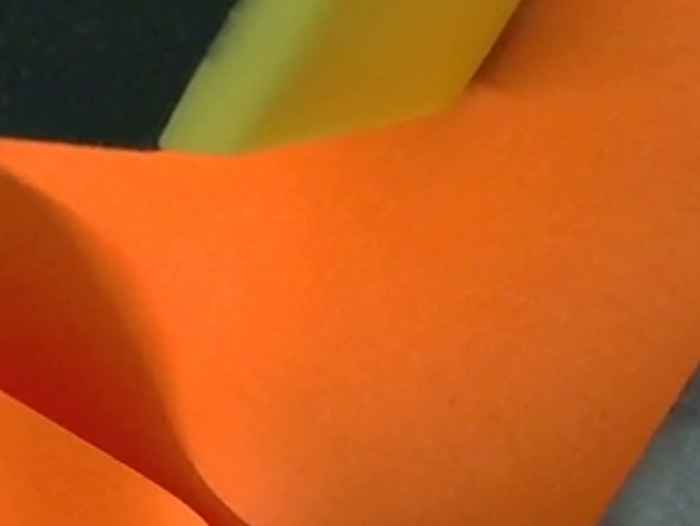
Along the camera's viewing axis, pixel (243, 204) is 95 mm out.
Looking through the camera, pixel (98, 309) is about 101 mm away.
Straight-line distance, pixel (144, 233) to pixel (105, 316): 10 mm.
